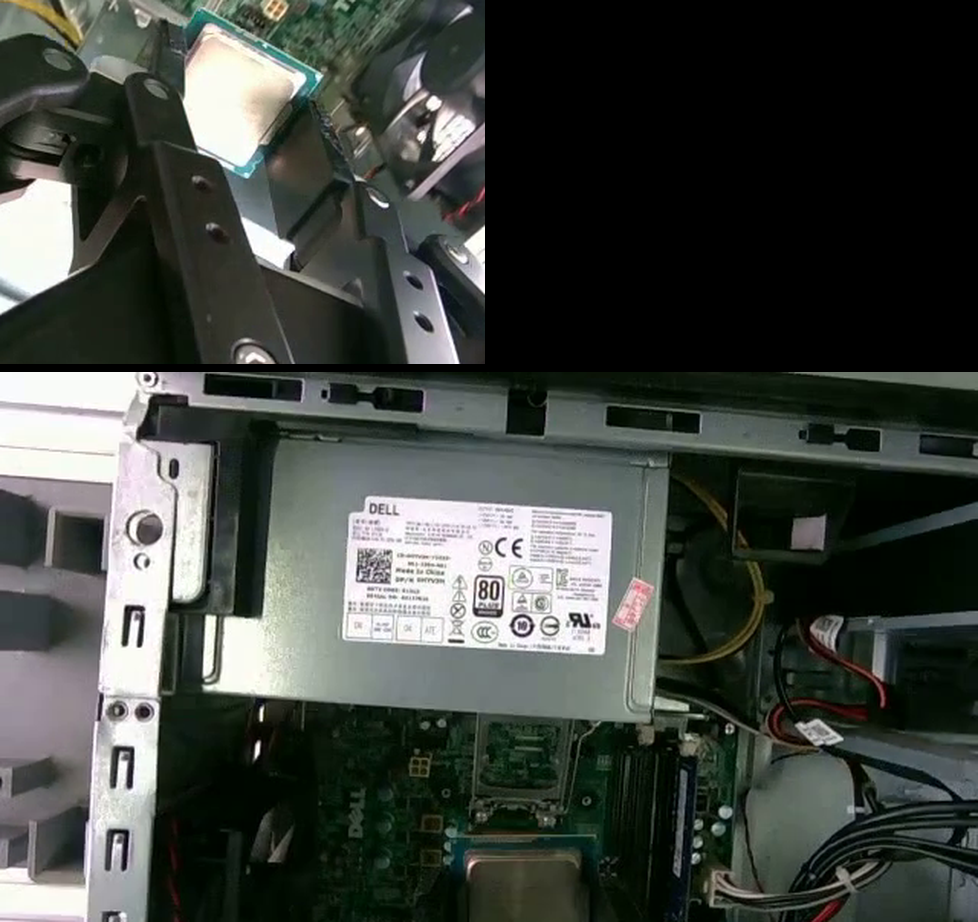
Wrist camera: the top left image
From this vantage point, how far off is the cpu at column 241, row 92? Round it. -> 15 cm
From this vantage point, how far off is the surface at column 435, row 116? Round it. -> 23 cm
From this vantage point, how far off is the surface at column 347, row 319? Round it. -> 9 cm
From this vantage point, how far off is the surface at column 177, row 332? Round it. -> 7 cm
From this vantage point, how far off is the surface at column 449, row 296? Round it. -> 12 cm
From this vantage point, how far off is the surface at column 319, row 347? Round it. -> 8 cm
